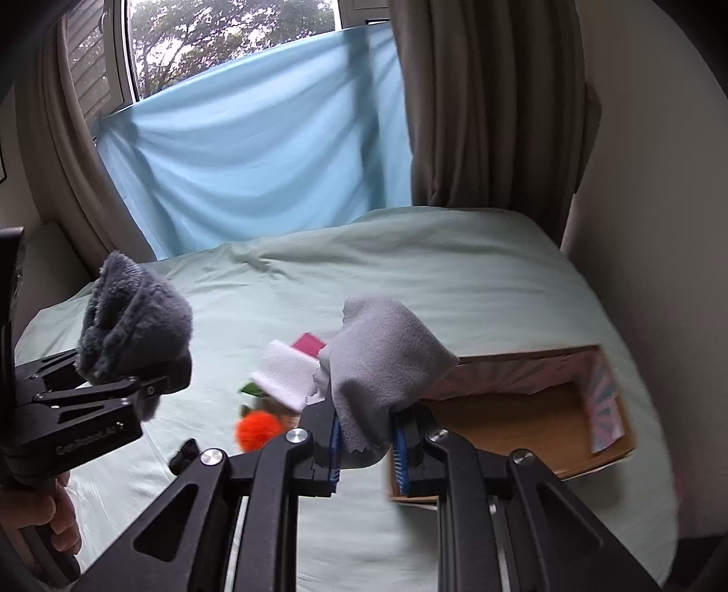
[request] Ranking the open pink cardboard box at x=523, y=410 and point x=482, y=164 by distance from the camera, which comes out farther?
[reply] point x=482, y=164
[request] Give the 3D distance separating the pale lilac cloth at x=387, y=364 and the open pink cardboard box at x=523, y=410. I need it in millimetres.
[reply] 338
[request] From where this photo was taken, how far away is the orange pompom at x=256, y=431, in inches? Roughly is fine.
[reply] 13
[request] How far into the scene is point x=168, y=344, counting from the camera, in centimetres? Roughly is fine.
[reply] 13
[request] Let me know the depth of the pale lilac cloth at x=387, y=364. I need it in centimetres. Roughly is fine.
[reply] 9
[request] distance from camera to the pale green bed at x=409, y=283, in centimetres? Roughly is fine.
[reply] 54
